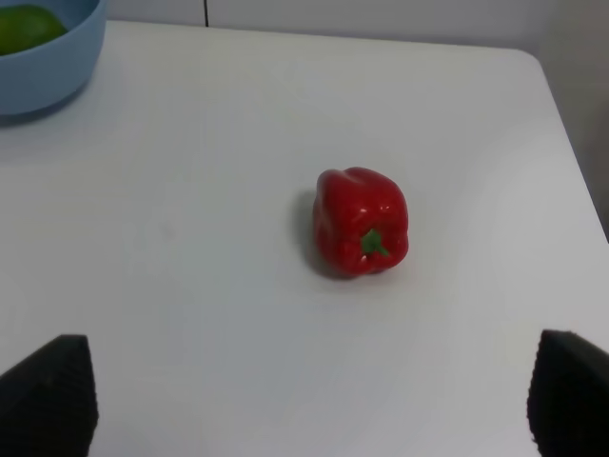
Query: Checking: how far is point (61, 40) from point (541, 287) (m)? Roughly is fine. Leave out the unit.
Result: 0.43
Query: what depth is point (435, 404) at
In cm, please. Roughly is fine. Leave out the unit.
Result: 39
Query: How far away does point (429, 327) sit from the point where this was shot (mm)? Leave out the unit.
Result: 429
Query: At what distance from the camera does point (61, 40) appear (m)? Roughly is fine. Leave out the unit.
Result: 0.47
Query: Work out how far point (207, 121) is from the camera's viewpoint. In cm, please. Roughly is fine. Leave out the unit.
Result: 56
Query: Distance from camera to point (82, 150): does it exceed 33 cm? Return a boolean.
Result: true
